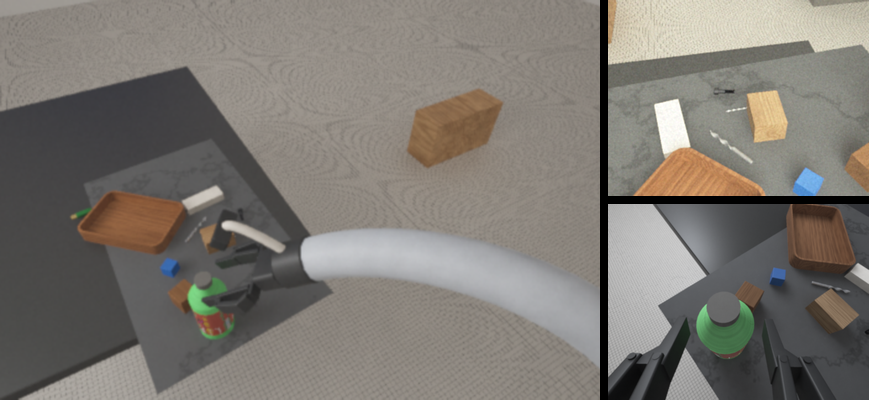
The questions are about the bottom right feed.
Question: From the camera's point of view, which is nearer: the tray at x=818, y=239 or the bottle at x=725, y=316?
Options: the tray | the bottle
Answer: the bottle

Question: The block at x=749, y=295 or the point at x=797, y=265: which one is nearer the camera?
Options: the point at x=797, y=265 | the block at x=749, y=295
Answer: the block at x=749, y=295

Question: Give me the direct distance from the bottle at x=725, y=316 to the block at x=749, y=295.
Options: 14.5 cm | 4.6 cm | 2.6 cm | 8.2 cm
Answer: 14.5 cm

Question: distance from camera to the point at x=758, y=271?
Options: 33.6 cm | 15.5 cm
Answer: 33.6 cm

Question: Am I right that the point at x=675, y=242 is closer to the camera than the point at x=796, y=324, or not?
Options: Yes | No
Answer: No

